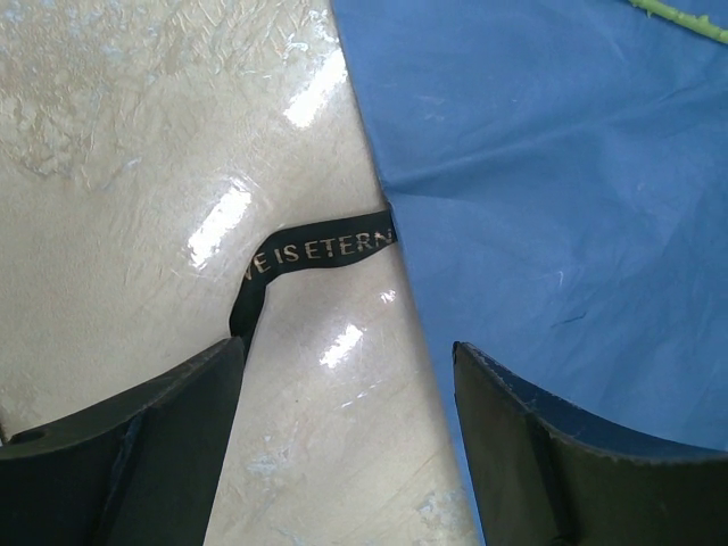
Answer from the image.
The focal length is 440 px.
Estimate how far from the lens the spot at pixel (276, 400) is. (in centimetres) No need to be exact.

24 centimetres.

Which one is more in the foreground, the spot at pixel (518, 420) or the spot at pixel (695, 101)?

The spot at pixel (518, 420).

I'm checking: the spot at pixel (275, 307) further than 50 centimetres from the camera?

Nope.

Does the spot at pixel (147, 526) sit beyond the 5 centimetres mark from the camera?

Yep.

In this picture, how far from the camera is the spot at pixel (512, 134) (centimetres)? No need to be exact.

22 centimetres.

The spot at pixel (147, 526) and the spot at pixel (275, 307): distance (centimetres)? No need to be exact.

15 centimetres.

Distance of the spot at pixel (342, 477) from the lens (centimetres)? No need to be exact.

26 centimetres.

